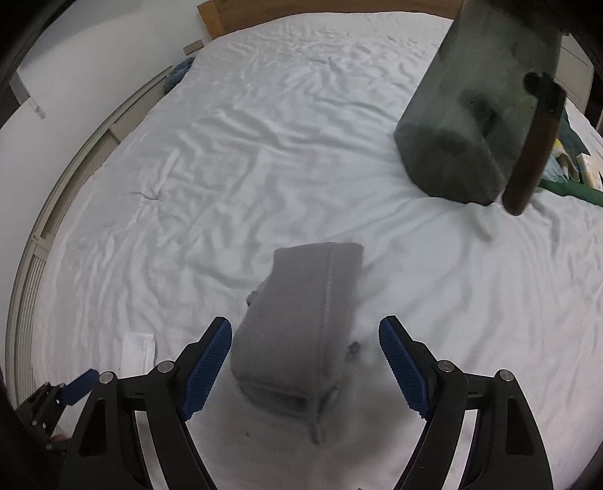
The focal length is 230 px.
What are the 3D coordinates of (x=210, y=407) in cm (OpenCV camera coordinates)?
(-9.2, 14.7, 17.7)

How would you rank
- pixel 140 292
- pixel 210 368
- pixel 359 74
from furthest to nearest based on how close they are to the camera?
1. pixel 359 74
2. pixel 140 292
3. pixel 210 368

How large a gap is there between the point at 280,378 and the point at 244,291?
0.137 metres

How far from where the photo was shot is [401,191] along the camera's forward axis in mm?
244

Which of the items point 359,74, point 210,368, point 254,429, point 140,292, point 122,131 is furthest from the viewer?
point 122,131

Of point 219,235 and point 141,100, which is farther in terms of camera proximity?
point 141,100

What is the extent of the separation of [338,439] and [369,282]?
0.468 feet

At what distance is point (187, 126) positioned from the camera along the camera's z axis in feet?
1.362

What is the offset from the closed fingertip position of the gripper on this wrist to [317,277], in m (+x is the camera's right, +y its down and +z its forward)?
(0.006, -0.024, 0.004)

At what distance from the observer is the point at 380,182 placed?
0.839ft

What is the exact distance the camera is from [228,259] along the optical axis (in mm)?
247

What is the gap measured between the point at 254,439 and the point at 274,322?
142 mm

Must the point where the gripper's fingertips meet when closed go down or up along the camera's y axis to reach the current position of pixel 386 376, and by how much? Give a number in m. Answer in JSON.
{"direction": "down", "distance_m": 0.061}

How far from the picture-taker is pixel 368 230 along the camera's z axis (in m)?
0.228

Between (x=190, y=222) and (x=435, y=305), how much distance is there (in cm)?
29.9

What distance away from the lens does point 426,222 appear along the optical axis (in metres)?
0.217

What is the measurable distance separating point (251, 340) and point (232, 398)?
0.116 metres

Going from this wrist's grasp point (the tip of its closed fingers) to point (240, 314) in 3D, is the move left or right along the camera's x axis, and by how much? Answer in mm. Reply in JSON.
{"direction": "left", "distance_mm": 65}

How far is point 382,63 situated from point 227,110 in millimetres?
403

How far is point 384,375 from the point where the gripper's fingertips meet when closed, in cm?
9.3

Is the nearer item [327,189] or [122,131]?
[327,189]

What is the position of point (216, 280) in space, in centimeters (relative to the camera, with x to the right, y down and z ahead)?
(-9.6, 2.6, 23.9)

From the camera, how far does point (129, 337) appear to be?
220 millimetres

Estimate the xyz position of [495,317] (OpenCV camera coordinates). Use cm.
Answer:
(17.4, 5.7, 15.7)

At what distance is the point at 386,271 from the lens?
0.668ft

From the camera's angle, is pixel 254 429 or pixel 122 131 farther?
pixel 122 131

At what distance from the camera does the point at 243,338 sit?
0.386ft
